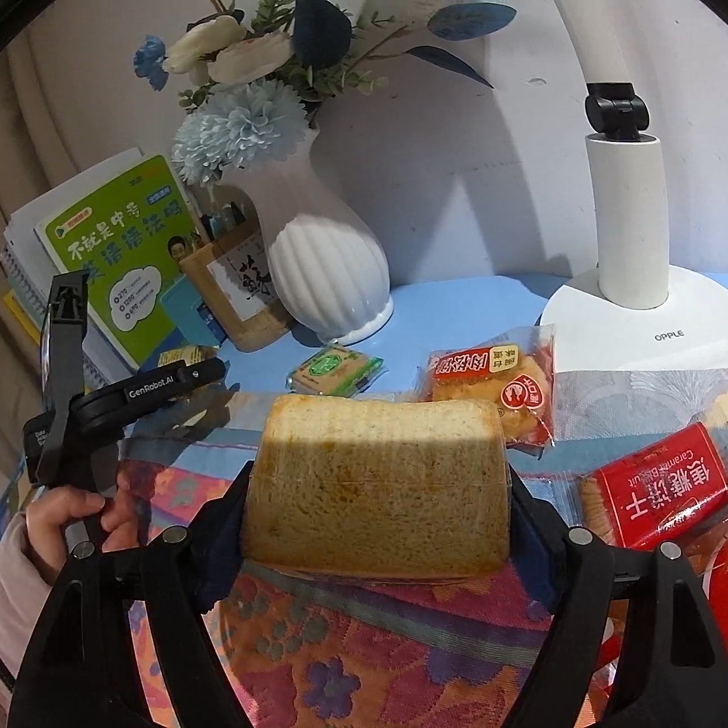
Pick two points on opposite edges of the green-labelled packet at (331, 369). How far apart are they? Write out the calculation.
Physical size ≈ 6.1 cm
Endpoints: (298, 367), (379, 374)
Apparent size = √((379 − 298)² + (374 − 367)²) = 81 px
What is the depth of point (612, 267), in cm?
16.1
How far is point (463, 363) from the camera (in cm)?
16.3
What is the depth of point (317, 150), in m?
0.258
